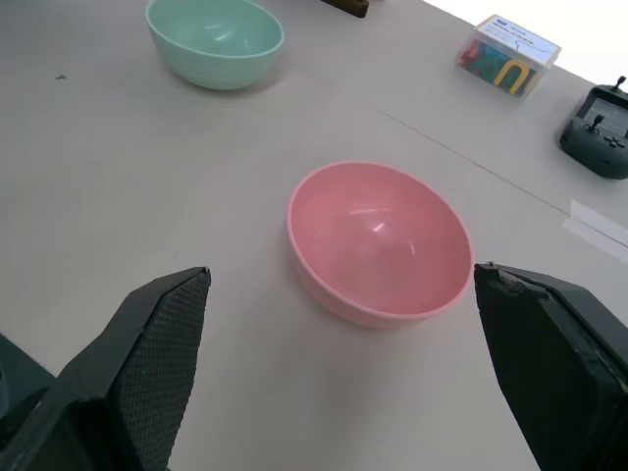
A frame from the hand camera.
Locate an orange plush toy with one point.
Not in the image.

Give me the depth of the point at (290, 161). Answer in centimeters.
35.9 centimetres.

